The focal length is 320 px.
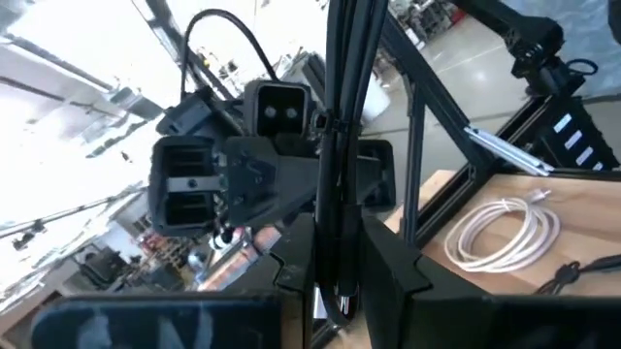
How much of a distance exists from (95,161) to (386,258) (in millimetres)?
5268

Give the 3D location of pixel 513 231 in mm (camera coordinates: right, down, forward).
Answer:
(305, 82, 472)

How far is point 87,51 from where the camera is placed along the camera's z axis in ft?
10.176

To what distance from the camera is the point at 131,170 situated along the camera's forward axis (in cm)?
451.9

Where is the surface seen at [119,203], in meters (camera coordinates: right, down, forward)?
(-2.748, 0.368, 4.440)

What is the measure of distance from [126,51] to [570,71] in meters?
3.967

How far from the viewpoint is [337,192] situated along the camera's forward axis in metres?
0.091

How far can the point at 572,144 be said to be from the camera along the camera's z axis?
2.107ft

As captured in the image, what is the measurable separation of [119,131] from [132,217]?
4.125 ft

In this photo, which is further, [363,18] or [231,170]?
[231,170]

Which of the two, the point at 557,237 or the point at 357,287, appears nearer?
the point at 357,287

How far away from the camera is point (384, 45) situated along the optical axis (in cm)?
56.5

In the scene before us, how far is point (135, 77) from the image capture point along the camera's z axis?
392.8cm

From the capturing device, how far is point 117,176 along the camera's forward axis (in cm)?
443.4

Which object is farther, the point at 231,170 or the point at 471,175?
the point at 471,175

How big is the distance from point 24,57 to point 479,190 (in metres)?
3.812

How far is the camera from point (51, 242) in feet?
13.283

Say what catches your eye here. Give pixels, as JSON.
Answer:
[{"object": "thin black cable", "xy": [342, 145]}]
